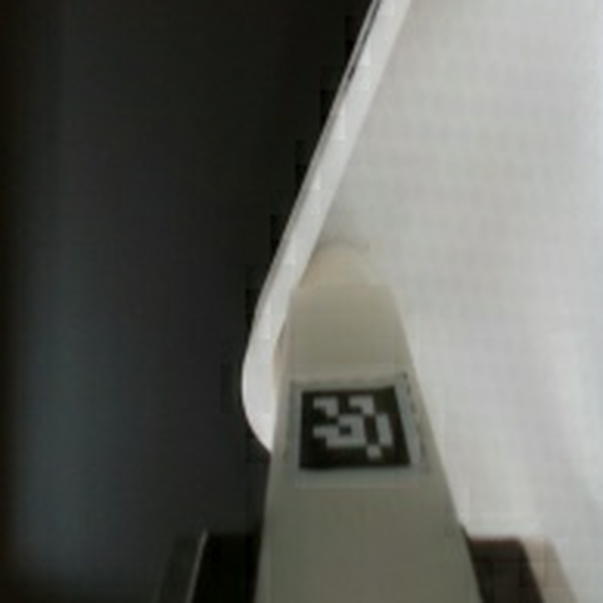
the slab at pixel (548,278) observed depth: 17.2 cm.
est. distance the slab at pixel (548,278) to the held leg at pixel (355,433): 12.2 cm.
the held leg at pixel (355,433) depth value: 8.2 cm.
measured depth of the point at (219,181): 17.3 cm.
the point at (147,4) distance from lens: 16.4 cm.
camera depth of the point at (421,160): 16.7 cm.
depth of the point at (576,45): 15.9 cm.
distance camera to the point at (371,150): 16.7 cm.
